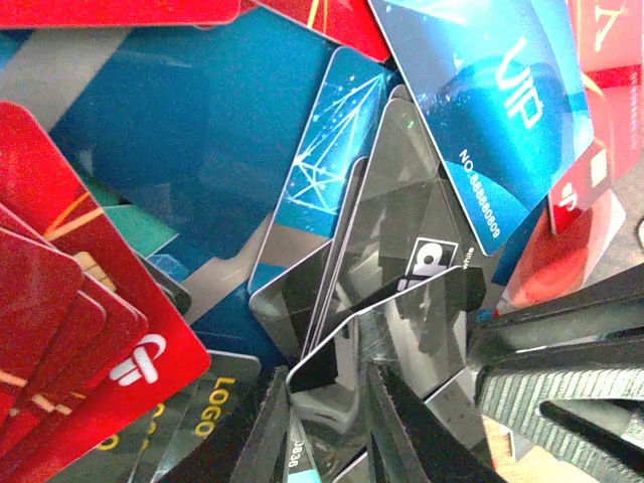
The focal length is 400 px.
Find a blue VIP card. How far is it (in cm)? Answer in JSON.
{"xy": [340, 128], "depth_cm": 7.9}
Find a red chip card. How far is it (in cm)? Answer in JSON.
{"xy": [41, 188], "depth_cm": 5.6}
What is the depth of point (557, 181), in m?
0.120
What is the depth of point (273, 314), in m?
0.087
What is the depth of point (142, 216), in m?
0.069
